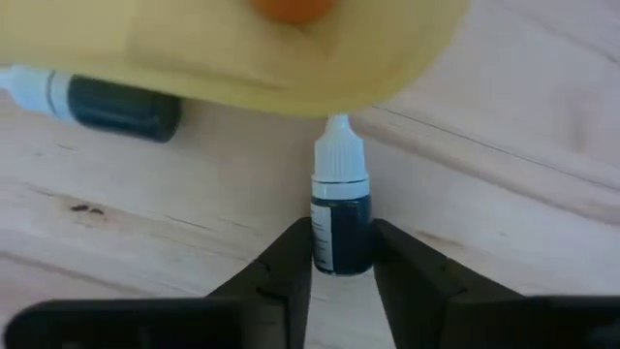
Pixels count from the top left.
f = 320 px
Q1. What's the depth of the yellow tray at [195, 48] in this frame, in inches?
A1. 3.3 inches

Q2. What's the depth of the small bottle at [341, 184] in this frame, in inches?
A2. 3.4 inches

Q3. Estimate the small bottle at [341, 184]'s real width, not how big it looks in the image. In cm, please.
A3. 1.6 centimetres

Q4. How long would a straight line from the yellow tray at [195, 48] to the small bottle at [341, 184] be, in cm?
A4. 5.3 centimetres

